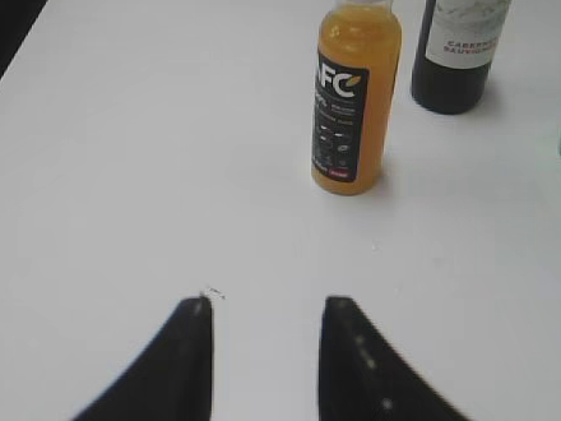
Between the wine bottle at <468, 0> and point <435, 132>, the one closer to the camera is the wine bottle at <468, 0>.
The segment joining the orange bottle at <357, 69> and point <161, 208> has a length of 17.8 centimetres.
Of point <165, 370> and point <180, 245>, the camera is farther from point <180, 245>.
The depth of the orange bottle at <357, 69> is 38.2 centimetres.
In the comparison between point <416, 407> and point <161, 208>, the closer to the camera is point <416, 407>.
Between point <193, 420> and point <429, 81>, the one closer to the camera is point <193, 420>.
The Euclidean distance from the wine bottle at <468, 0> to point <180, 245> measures 27.1 centimetres.
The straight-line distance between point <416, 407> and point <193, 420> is 3.4 centimetres.
